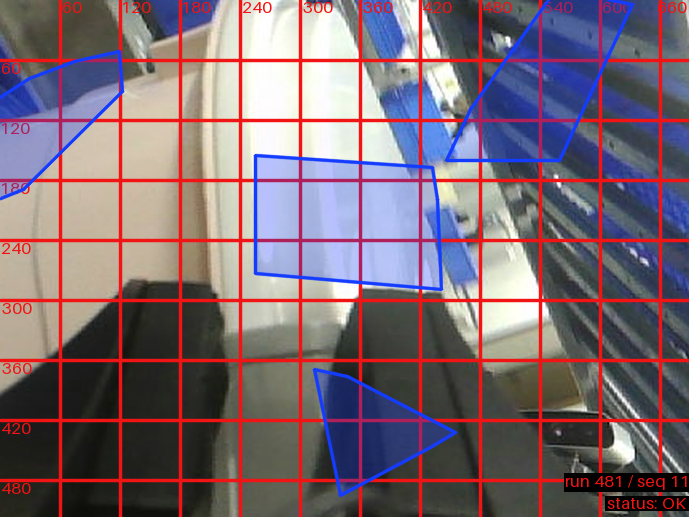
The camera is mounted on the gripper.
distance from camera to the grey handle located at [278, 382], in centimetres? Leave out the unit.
11.5
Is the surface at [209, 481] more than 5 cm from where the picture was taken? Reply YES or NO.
YES
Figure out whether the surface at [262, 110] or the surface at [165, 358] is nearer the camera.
surface at [165, 358]
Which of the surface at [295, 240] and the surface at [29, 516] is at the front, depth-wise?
surface at [29, 516]
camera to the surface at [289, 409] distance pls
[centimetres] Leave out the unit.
11.4
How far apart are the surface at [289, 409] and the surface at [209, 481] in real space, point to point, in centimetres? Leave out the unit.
2.2
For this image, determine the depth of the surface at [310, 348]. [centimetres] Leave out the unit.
11.6
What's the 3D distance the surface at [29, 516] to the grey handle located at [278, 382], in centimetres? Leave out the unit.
5.6
